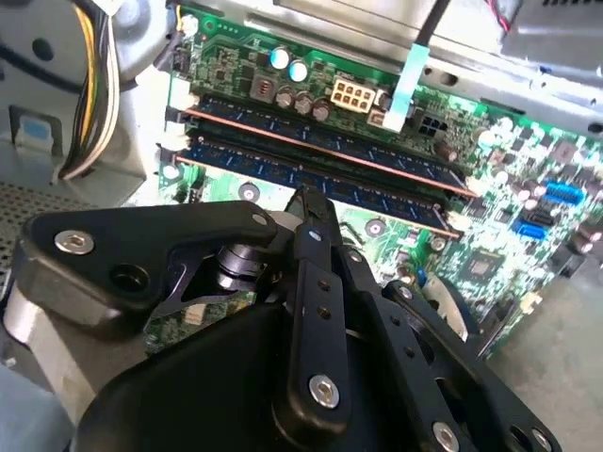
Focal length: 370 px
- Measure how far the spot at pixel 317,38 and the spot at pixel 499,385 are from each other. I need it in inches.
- About 6.3 in apart.
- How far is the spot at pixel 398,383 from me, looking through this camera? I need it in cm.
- Depth: 7.2 cm.
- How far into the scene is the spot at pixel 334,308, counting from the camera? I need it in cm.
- Maybe 8.5 cm.
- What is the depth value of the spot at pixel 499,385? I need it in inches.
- It's 3.5 in away.
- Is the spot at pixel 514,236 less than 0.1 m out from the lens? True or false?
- false
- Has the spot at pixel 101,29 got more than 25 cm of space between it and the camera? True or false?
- false
